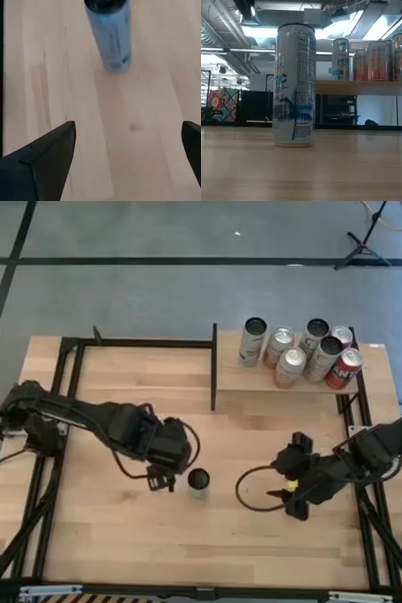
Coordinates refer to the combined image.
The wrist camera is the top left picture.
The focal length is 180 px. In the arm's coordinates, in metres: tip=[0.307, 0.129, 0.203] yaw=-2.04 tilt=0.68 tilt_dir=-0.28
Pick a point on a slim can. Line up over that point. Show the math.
Slim can: pixel (109, 33)
Going straight down, the gripper lands at: (138, 149)
Gap right in the image ≈ -0.031 m
Gap up in the image ≈ 0.142 m
Image right, in the arm's axes = (cos(yaw), sin(yaw)) = (cos(-2.04), sin(-2.04)) = (-0.452, -0.892)
Image up, in the arm's axes = (-sin(yaw), cos(yaw)) = (0.892, -0.452)
Move = gap right × image right + gap up × image up = -0.031 × (-0.452, -0.892) + 0.142 × (0.892, -0.452) = (0.141, -0.037) m
Goal = tip + move = (0.307, 0.129) + (0.141, -0.037) = (0.448, 0.092) m
Distance to move = √(0.141² + (-0.037)²) = 0.146 m
Lined up to begin with (within 0.02 m)? 0.146 ≥ 0.02, so no
